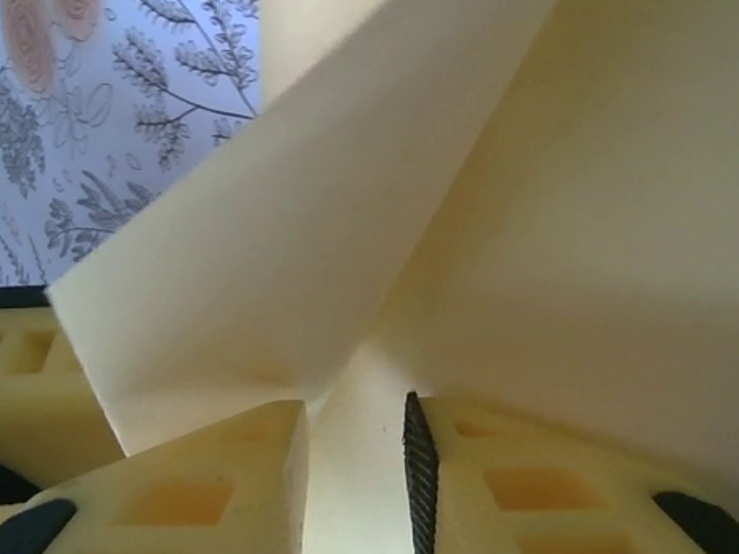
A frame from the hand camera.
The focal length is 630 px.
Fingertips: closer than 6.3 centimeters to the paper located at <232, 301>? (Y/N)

Y

